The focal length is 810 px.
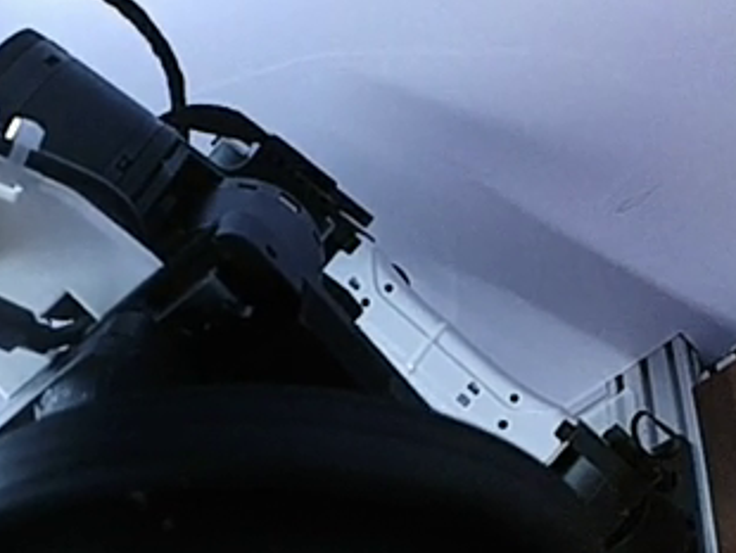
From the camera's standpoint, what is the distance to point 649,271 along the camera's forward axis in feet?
2.236

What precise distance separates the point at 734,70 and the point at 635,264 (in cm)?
19.7

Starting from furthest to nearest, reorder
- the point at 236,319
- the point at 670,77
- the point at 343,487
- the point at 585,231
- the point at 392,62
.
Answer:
the point at 585,231, the point at 392,62, the point at 670,77, the point at 236,319, the point at 343,487

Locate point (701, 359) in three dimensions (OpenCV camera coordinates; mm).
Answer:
(315, 72, 713)

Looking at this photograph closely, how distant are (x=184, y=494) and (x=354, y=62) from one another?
0.597 metres

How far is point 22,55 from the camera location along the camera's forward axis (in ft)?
0.665

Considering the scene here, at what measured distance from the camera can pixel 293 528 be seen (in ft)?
0.208

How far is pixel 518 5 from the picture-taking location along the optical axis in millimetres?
566

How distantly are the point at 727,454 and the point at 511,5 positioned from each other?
14.57 inches

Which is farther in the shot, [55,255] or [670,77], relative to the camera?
[670,77]

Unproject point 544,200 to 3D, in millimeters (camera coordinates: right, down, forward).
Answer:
(149, -64, 666)

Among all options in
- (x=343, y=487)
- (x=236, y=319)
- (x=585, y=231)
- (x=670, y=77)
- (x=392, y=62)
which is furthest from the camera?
(x=585, y=231)

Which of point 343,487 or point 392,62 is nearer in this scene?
point 343,487

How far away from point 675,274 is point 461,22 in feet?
0.930

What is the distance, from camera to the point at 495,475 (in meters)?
0.066

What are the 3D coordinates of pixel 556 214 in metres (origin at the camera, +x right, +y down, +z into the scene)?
(0.160, -0.052, 0.671)

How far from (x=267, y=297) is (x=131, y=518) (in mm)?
86

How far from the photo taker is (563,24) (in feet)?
1.857

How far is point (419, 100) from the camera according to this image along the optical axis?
636mm

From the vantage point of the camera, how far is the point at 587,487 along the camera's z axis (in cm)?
48.0

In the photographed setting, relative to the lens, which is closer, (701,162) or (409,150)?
(701,162)

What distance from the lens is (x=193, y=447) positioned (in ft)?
0.206

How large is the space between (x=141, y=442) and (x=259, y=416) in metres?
0.010
